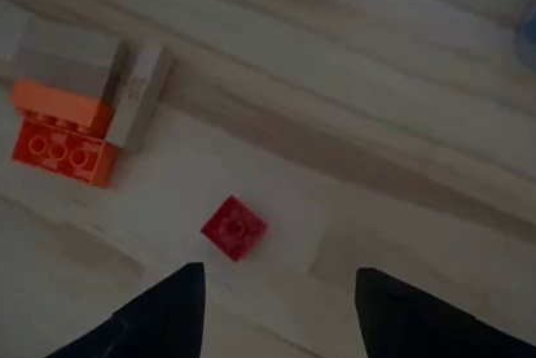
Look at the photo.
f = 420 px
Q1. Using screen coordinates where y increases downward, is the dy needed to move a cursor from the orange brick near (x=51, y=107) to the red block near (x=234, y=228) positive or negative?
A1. positive

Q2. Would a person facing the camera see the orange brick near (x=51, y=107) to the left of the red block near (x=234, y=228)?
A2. no

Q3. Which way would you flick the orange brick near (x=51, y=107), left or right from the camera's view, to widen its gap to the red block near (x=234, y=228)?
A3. left

